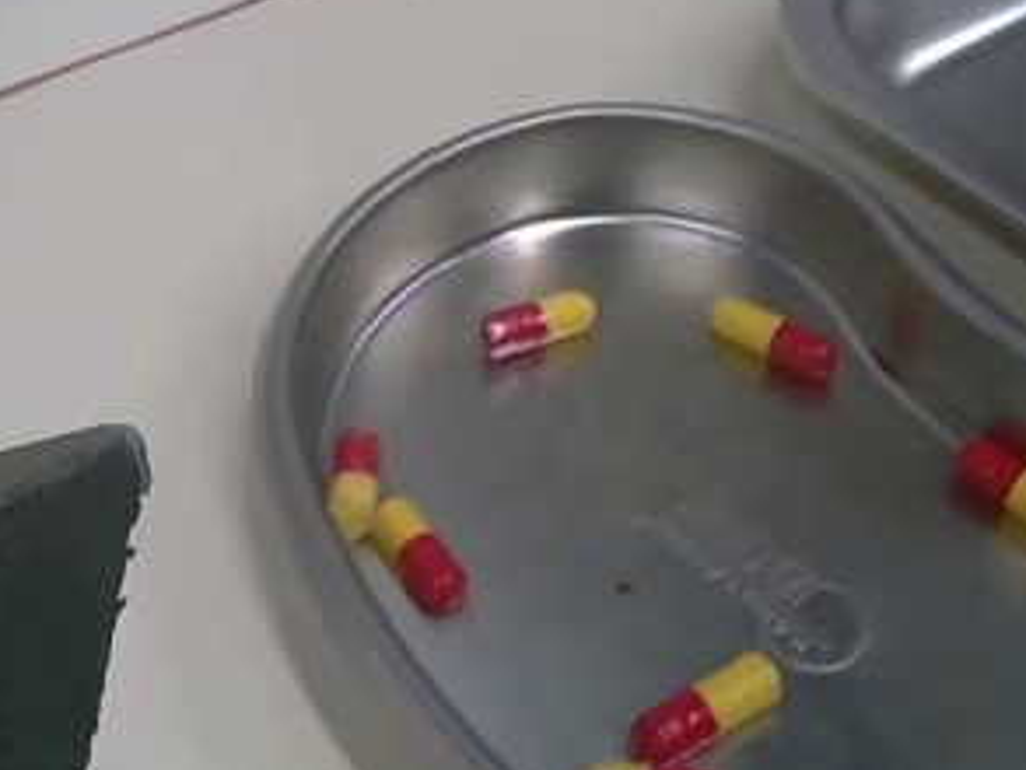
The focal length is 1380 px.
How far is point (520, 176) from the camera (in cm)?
25.2
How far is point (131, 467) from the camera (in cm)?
9.9
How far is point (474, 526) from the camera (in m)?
0.21
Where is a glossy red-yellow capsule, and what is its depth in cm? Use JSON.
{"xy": [432, 572], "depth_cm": 19.9}
